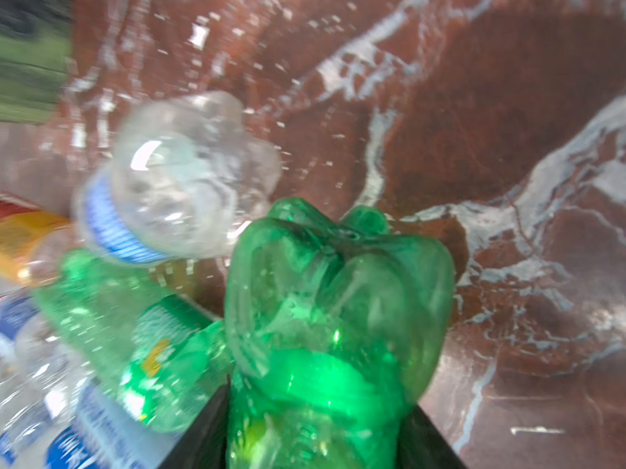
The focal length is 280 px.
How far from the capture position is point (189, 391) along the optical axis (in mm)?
143

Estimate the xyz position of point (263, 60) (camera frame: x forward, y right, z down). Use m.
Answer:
(0.144, -0.026, -0.083)

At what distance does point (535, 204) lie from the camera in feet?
0.331

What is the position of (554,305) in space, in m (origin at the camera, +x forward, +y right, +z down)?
(0.102, 0.087, 0.024)

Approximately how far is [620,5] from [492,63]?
0.032 metres

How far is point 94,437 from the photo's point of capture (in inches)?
6.63

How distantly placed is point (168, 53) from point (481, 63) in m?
0.174

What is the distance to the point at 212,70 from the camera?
160mm

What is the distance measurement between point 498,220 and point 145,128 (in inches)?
5.10

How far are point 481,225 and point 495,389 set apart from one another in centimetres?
6.3

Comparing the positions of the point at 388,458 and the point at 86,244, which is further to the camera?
the point at 86,244

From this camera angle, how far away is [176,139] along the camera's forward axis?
0.301ft

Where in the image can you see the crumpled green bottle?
(333, 298)

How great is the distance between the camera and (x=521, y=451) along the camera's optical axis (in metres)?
0.112

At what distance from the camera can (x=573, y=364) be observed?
101 millimetres

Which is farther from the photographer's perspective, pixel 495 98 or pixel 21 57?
pixel 21 57

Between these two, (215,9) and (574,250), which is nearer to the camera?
(574,250)

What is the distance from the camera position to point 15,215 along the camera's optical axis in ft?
0.707
